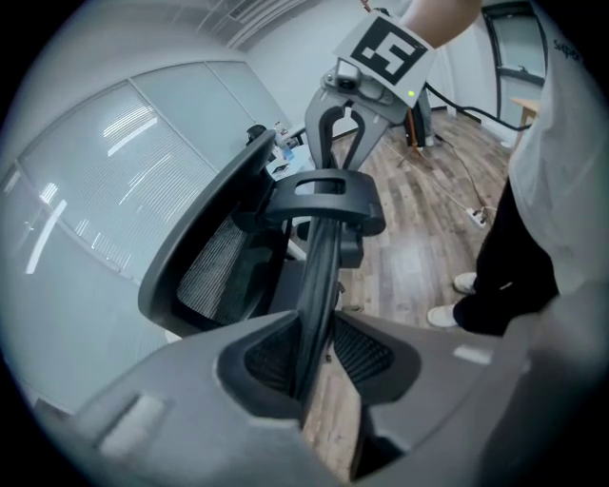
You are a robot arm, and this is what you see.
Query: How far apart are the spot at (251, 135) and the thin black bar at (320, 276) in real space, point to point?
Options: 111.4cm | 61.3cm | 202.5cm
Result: 202.5cm
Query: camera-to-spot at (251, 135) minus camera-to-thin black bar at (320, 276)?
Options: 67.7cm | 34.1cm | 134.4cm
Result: 134.4cm
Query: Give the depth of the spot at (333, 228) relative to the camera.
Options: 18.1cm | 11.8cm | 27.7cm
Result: 11.8cm
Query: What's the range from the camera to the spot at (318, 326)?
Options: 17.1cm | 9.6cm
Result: 9.6cm
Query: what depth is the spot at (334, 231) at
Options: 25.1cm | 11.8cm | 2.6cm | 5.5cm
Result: 11.8cm
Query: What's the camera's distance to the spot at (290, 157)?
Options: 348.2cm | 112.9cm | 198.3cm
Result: 112.9cm
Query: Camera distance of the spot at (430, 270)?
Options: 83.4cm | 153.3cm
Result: 83.4cm
